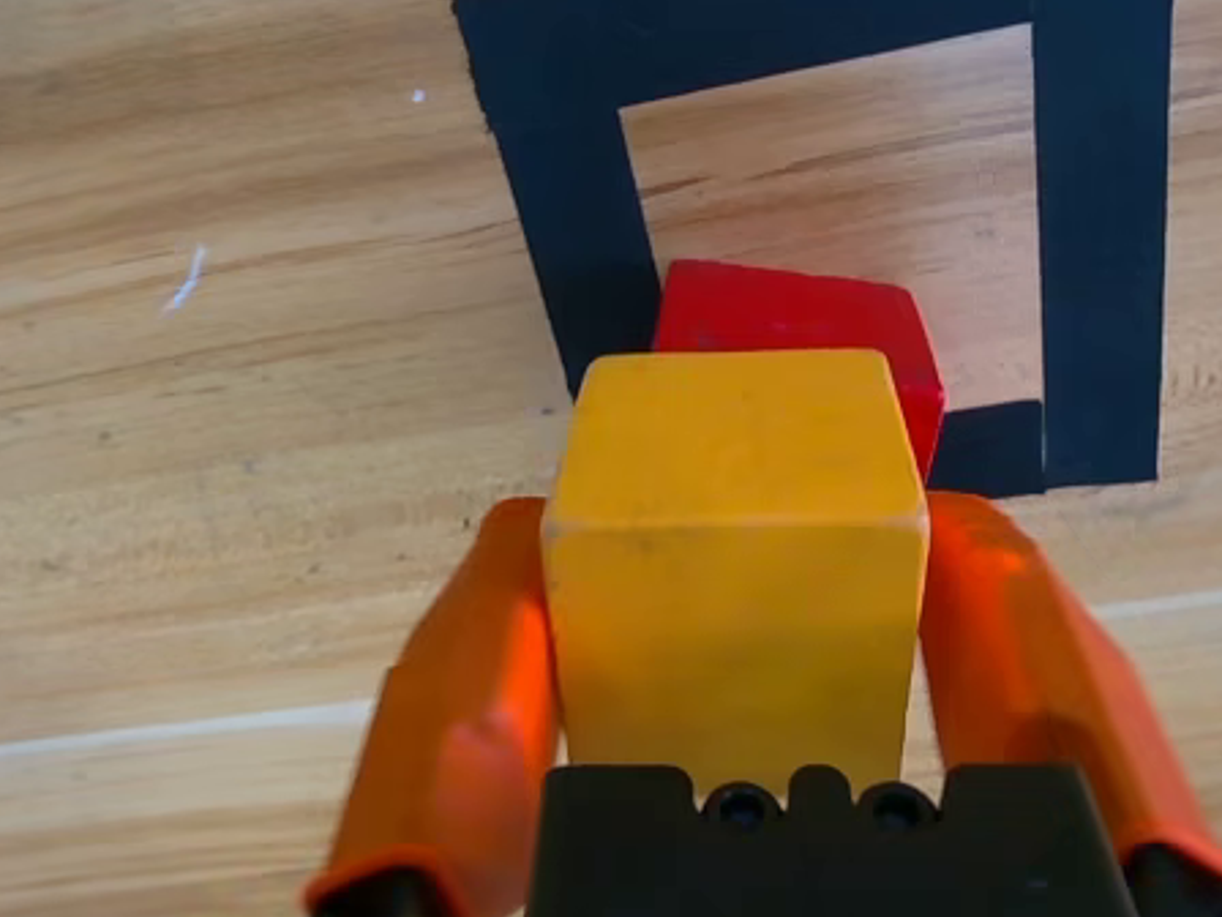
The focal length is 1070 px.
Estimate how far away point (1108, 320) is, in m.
0.178
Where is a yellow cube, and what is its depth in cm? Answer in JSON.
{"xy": [735, 558], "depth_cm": 11.4}
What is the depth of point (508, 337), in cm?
18.4
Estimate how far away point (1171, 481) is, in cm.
19.4
